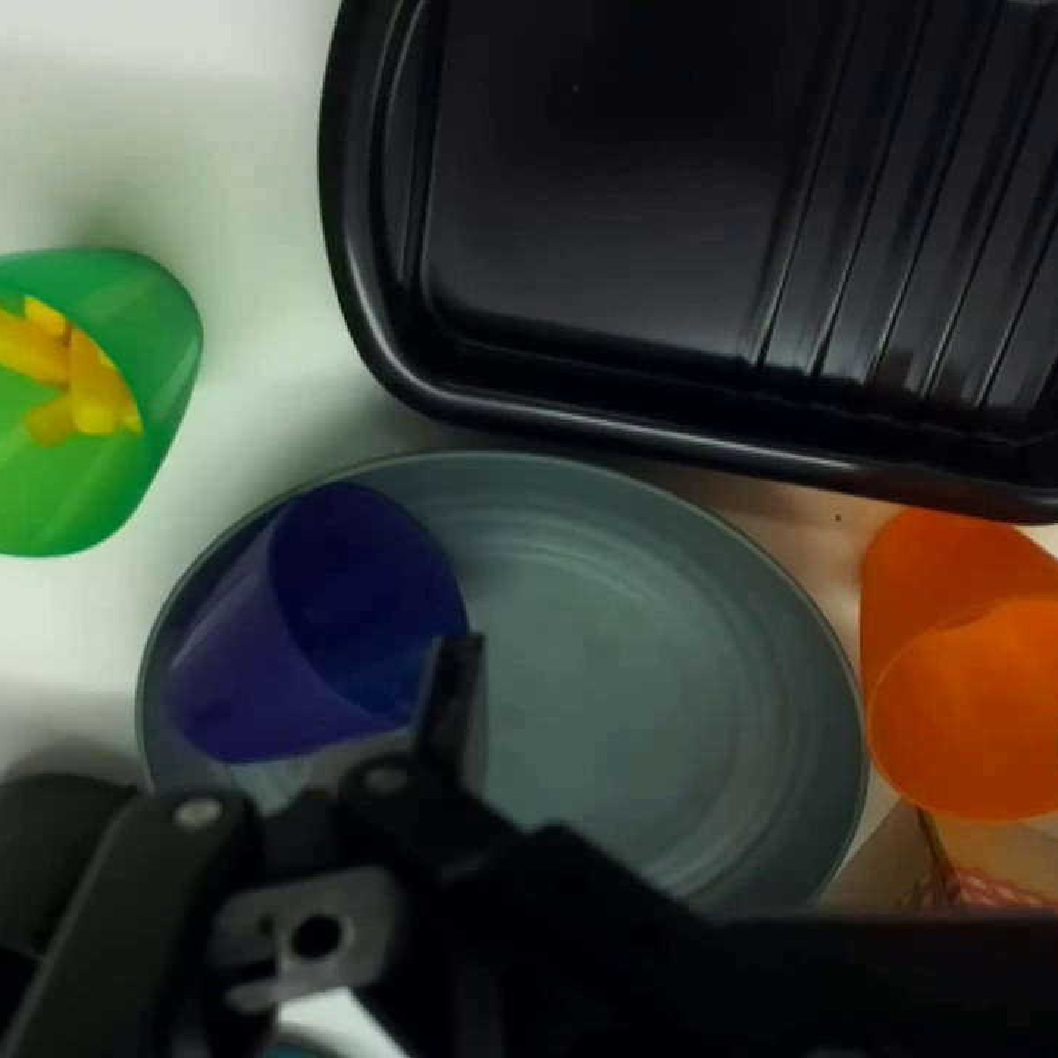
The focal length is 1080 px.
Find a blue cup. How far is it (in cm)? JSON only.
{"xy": [296, 666], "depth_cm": 29.6}
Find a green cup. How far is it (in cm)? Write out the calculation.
Position in the image: (27, 497)
Opposite edges: (20, 254), (20, 554)
Size in the image = 554 - 254 = 300 px
Actual size ≈ 7.9 cm
Depth = focal length * actual size / size in the image = 1080 * 7.9 / 300 = 28.4 cm
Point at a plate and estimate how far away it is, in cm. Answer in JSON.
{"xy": [673, 700], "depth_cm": 39.1}
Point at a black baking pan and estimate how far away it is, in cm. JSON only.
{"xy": [863, 247], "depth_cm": 31.1}
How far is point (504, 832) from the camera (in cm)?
10.2
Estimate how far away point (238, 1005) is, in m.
0.11
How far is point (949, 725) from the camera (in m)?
0.34
